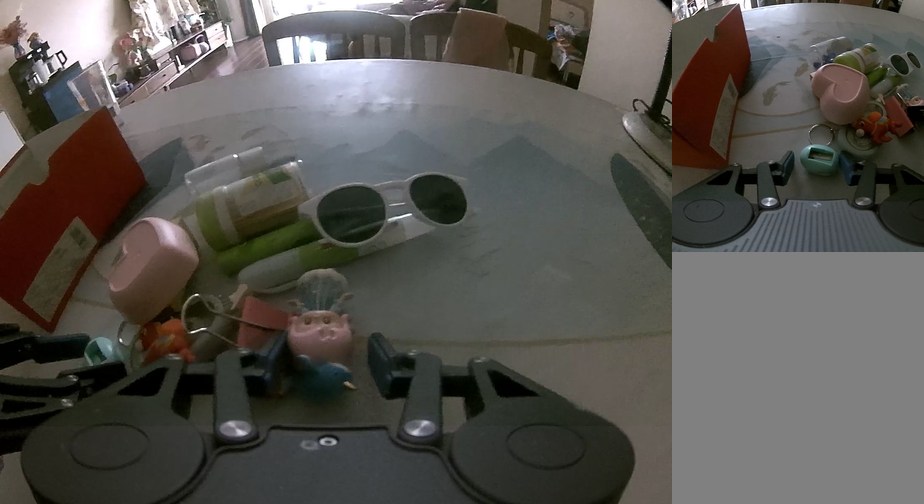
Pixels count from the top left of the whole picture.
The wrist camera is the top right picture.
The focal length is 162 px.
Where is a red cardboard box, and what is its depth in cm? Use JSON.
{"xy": [710, 93], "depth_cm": 13.1}
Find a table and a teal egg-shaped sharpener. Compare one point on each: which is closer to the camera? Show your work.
Table: at (779, 37), depth ~ 30.9 cm
Teal egg-shaped sharpener: at (819, 160), depth ~ 15.1 cm
Compare the depths: 15.1 < 30.9
Answer: teal egg-shaped sharpener
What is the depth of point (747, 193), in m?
0.145
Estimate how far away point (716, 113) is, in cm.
14.3
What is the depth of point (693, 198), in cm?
4.9
